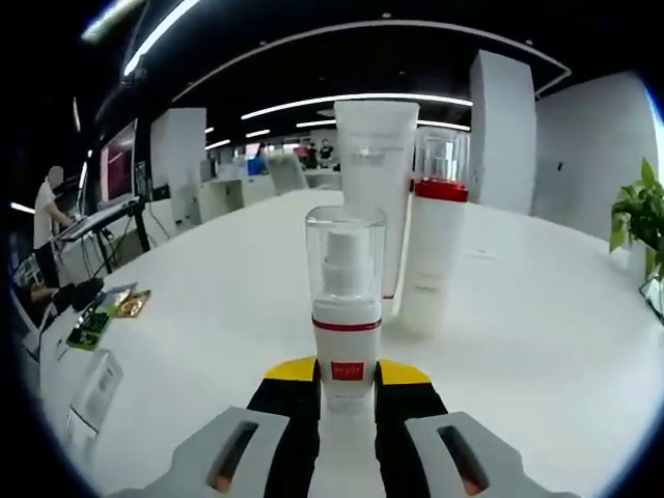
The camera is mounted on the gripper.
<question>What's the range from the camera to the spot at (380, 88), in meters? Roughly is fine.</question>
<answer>Looks like 3.42 m.</answer>
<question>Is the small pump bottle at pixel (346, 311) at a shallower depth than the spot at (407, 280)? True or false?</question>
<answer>True.</answer>
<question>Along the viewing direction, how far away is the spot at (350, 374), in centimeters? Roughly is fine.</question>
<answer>Roughly 9 cm.</answer>
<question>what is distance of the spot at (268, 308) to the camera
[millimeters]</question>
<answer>It's about 219 mm away.</answer>
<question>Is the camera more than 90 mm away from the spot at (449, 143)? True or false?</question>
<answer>True.</answer>
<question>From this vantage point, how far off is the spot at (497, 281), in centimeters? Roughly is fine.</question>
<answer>Depth: 26 cm.</answer>
